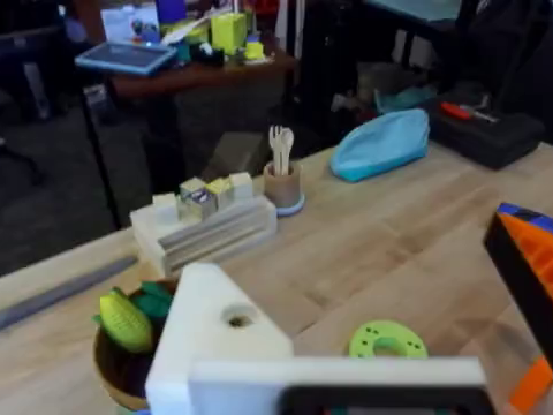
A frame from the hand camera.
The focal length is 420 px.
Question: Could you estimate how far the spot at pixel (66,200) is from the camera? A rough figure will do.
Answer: 218 cm

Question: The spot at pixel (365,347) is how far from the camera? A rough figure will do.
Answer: 47 cm

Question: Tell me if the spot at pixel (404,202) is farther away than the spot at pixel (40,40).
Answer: No

